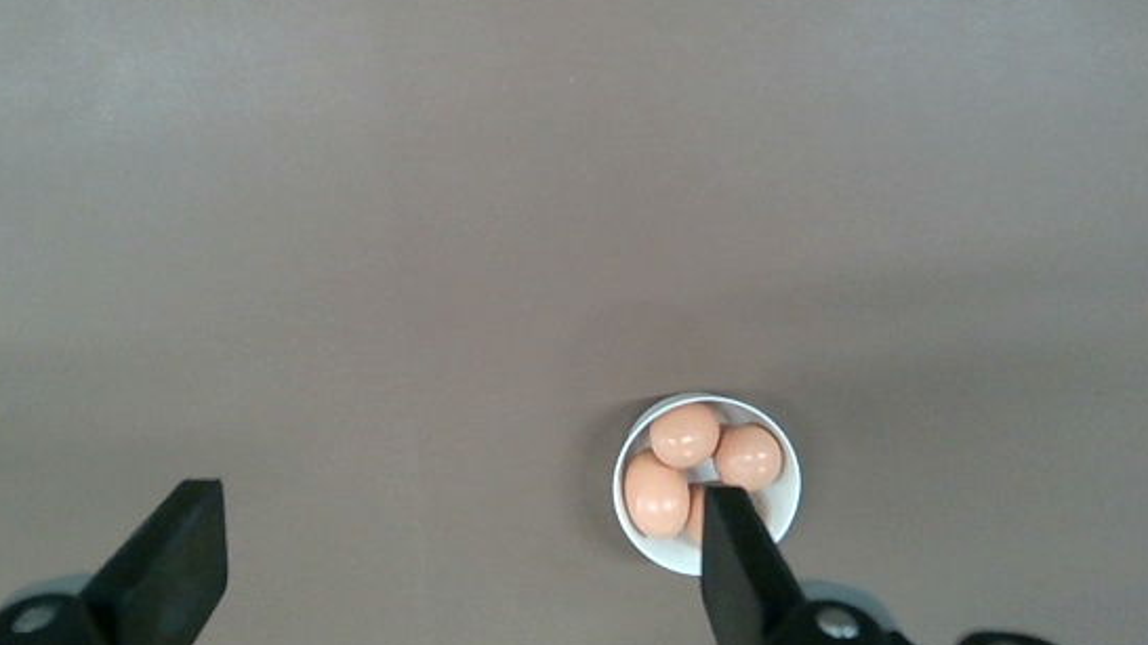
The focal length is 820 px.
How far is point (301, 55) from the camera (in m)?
0.54
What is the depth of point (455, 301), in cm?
55.0
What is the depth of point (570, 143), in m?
0.54
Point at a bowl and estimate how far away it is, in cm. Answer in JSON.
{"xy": [779, 503], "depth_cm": 51.6}
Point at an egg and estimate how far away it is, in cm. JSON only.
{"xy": [652, 486], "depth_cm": 51.2}
